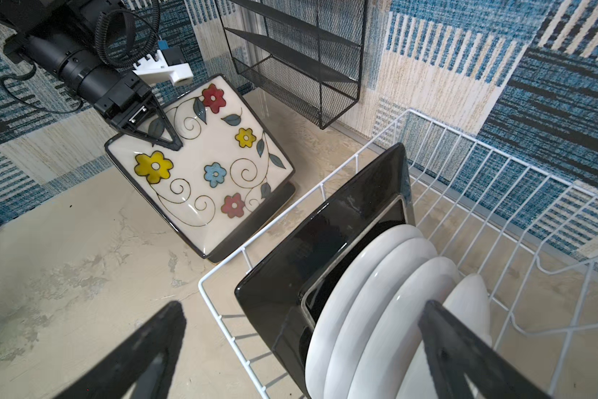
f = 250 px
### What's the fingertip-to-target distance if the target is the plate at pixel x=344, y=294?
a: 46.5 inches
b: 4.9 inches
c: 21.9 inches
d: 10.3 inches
b

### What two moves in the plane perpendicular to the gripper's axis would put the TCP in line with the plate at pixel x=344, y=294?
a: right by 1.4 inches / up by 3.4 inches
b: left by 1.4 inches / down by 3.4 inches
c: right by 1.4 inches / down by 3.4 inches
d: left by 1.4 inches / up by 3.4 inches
c

